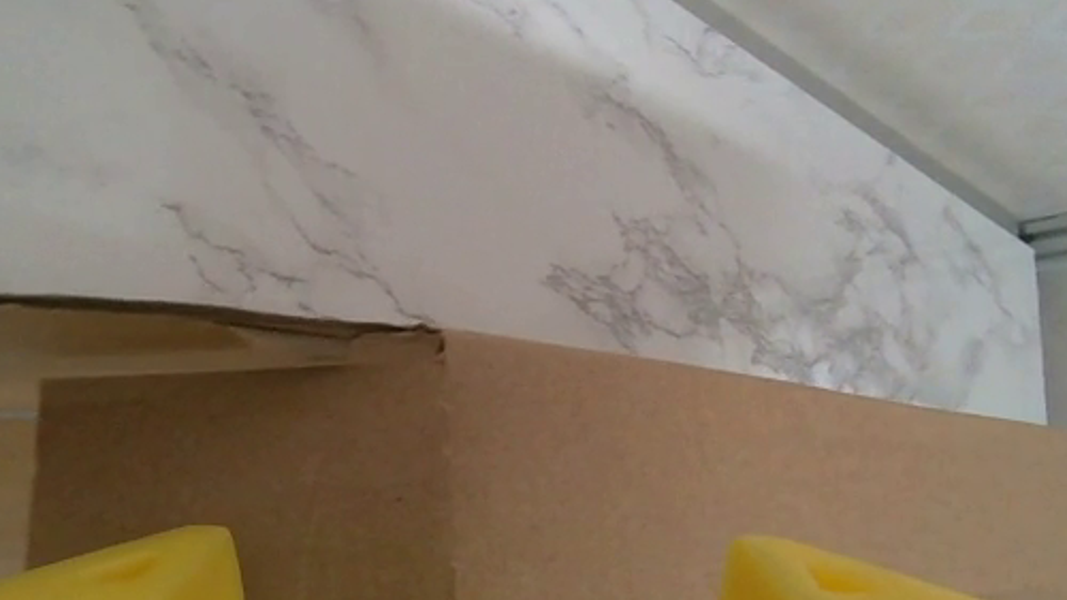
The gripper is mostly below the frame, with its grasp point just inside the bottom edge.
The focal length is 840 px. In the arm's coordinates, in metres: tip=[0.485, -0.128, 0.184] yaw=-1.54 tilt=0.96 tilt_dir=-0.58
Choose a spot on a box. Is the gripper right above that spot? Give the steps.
Box: pixel (485, 526)
Going straight down, the gripper lands at: (453, 571)
Gap right in the picture ~ 0.005 m
Gap up in the picture ~ 0.005 m
Picture right, in the arm's axes = (cos(yaw), sin(yaw)) = (cos(-1.54), sin(-1.54)) = (0.031, -1.000)
Picture up, in the arm's axes = (-sin(yaw), cos(yaw)) = (1.000, 0.031)
Move = gap right * picture right + gap up * picture up = 0.005 * (0.031, -1.000) + 0.005 * (1.000, 0.031) = (0.005, -0.005) m
New position = tip + move = (0.485, -0.128) + (0.005, -0.005) = (0.490, -0.133) m
Distance to move = sqrt(0.005**2 + (-0.005)**2) = 0.007 m
Lined up (within 0.02 m)? 0.007 < 0.02, so yes
